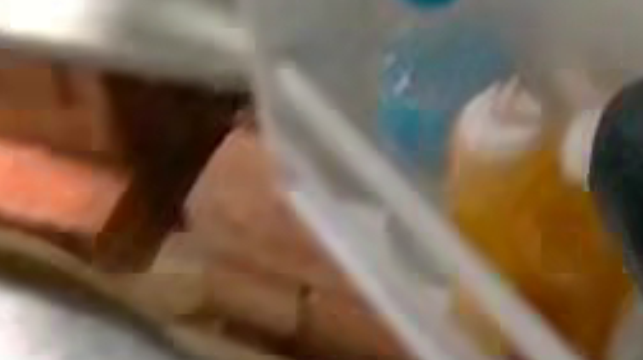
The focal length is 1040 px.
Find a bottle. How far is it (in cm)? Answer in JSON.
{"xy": [445, 57], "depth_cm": 50.4}
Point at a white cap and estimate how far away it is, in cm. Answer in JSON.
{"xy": [501, 126], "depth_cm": 47.0}
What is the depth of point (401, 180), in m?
0.541
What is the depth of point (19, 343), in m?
0.970
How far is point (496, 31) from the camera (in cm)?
49.1
